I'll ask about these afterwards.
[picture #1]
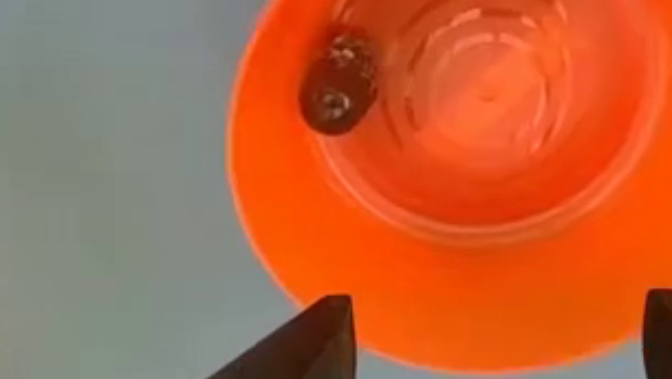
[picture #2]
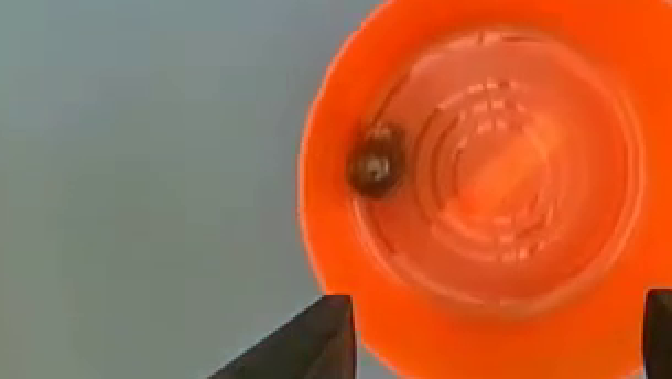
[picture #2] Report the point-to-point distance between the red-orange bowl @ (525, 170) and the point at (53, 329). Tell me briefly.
Estimated: 0.15 m.
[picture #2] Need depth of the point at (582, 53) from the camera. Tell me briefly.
Looks like 0.21 m.
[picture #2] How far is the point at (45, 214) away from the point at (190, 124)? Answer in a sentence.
It's about 0.05 m.
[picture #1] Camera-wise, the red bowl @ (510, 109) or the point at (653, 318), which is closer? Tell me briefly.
The point at (653, 318), by the look of it.
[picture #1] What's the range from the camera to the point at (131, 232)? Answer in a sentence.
I'd estimate 0.21 m.
